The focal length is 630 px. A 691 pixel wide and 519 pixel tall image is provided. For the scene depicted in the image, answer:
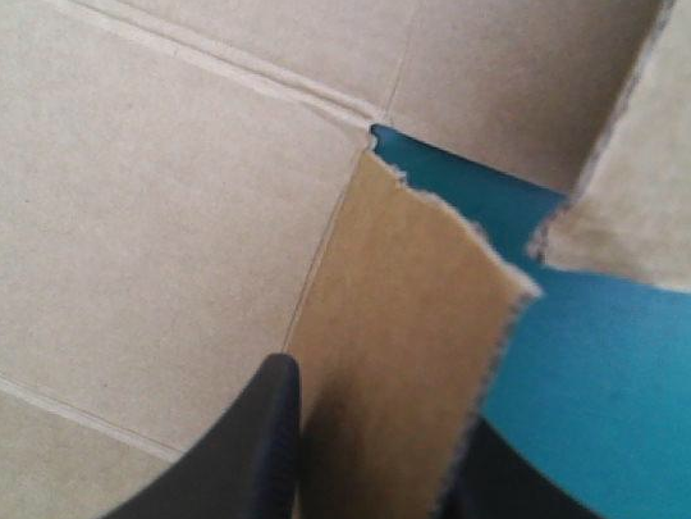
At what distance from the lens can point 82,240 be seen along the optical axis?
0.162m

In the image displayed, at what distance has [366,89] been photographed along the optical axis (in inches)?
5.50

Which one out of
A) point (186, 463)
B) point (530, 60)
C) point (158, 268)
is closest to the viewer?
point (186, 463)

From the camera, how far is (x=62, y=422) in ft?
0.592

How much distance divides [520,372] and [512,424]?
15mm

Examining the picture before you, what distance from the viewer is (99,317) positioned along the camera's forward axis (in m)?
0.168

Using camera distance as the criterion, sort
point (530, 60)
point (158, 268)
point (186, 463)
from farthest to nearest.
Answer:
point (158, 268) > point (530, 60) > point (186, 463)

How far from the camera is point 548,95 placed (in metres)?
0.134

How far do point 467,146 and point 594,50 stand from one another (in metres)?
0.032

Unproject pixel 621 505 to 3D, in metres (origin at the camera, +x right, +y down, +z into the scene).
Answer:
(0.069, 0.062, 0.163)

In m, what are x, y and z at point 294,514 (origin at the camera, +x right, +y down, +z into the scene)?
(-0.009, 0.044, 0.113)

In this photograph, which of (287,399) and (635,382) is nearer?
(287,399)

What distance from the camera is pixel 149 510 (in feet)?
0.232

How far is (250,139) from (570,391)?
0.321ft

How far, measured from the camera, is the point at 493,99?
136 millimetres

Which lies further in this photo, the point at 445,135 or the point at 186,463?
the point at 445,135

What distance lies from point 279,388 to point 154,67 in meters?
0.085

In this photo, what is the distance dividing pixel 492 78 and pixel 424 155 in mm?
22

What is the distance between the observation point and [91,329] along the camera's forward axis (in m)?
0.170

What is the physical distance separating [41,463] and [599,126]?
174 millimetres

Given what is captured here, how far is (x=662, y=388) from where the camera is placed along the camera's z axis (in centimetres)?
15.2

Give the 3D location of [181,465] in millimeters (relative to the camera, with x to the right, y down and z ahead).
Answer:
(-21, 26, 82)
